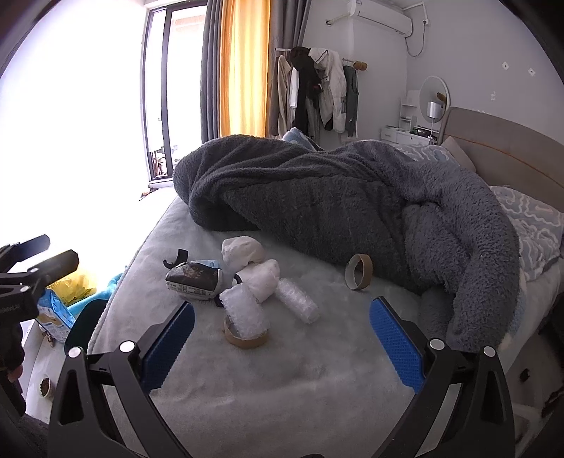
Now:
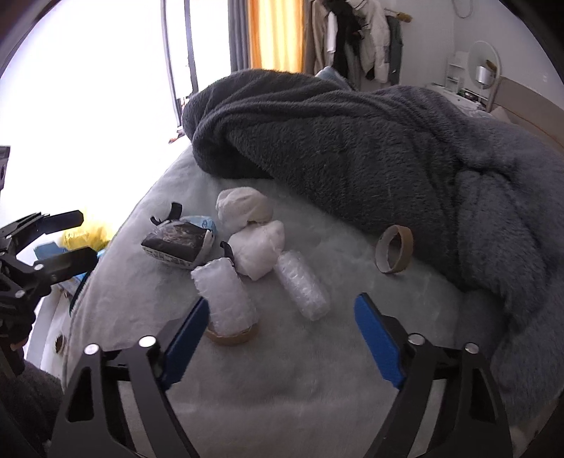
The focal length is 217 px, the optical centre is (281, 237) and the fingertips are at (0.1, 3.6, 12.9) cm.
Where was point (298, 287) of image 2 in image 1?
[296, 299]
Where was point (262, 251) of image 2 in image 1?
[265, 279]
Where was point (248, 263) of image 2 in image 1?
[256, 289]
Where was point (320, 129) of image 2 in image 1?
[295, 189]
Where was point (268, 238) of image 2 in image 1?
[269, 270]
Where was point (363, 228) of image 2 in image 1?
[333, 261]
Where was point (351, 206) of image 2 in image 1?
[323, 245]
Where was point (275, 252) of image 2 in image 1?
[275, 279]
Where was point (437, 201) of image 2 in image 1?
[387, 232]
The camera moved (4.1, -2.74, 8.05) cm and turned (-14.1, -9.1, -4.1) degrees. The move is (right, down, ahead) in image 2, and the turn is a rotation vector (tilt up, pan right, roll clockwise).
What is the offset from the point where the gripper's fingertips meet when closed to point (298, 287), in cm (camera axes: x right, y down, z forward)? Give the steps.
Same point in image 1: (296, 299)
Lens distortion: small
With the camera's turn undone = (296, 299) rotated by (14.1, 9.1, 4.1) degrees = (328, 247)
Disparity in y = 247 - 287 = -40 px
Pixels from centre = 247 - 237 = 10 px
Depth = (focal length * move down - pixels from centre * move ahead) / disparity = (217 * (-2.74) - 10 * 8.05) / (-40) = (-594.58 - 80.5) / (-40) = -675.08 / (-40) = 16.9 cm
Right of the camera = (x - centre x) * depth / focal length = (298 - 281) * 16.9 / 217 = 1.3 cm
Down from the camera = (y - centre y) * depth / focal length = (287 - 237) * 16.9 / 217 = 3.9 cm
From the fingertips = (right, down, depth) - fingertips = (1.3, 3.9, 16.9) - (0.1, 3.6, 12.9) = (1.2, 0.3, 4.0) cm
Is that point where the fingertips would close? no
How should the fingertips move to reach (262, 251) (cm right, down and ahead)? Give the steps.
Same point in image 1: (265, 279)
Lens distortion: small
With the camera's turn undone = (265, 279) rotated by (14.1, 9.1, 4.1) degrees = (299, 225)
Disparity in x = 299 - 262 = 37 px
Pixels from centre = 299 - 281 = 18 px
Depth = (focal length * move right - pixels from centre * move ahead) / disparity = (217 * 4.1 - 18 * 8.05) / 37 = (889.7 - 144.9) / 37 = 744.8 / 37 = 20.1 cm
Right of the camera = (x - centre x) * depth / focal length = (262 - 281) * 20.1 / 217 = -1.8 cm
Down from the camera = (y - centre y) * depth / focal length = (251 - 237) * 20.1 / 217 = 1.3 cm
From the fingertips = (right, down, depth) - fingertips = (-1.8, 1.3, 20.1) - (0.1, 3.6, 12.9) = (-1.9, -2.3, 7.2) cm
Is that point where the fingertips would close? no
